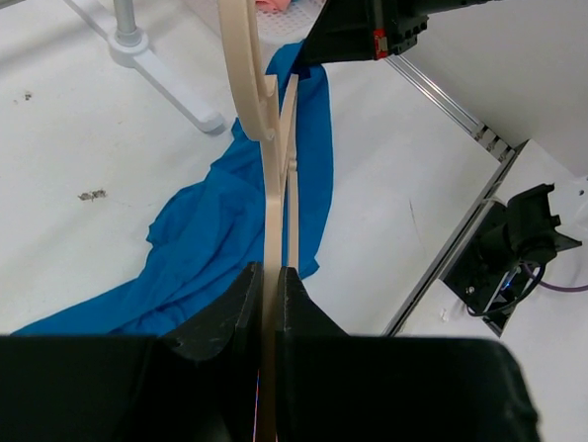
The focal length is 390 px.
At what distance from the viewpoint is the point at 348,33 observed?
309 millimetres

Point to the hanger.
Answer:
(289, 167)

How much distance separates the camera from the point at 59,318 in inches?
15.70

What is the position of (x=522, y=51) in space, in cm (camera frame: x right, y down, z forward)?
(38.8, -28.7, 66.8)

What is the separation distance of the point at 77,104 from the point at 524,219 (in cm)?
61.1

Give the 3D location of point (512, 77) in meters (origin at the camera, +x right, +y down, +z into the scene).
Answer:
(0.391, -0.257, 0.702)

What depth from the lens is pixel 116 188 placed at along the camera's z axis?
48.8 centimetres

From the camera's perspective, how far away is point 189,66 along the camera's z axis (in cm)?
60.0

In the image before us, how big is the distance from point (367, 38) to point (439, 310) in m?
0.390

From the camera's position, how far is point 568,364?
573 mm

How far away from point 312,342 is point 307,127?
405 millimetres

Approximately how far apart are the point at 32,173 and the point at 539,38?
779mm

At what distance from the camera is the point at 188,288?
1.382 ft

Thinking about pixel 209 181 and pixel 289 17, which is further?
pixel 289 17

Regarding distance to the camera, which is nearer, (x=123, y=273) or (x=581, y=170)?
(x=123, y=273)

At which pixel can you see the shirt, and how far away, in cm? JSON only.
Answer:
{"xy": [218, 227], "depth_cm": 41.4}

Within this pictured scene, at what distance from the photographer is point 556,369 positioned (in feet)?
1.847

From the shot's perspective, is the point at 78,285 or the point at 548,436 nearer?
the point at 78,285

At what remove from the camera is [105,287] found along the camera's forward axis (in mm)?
437
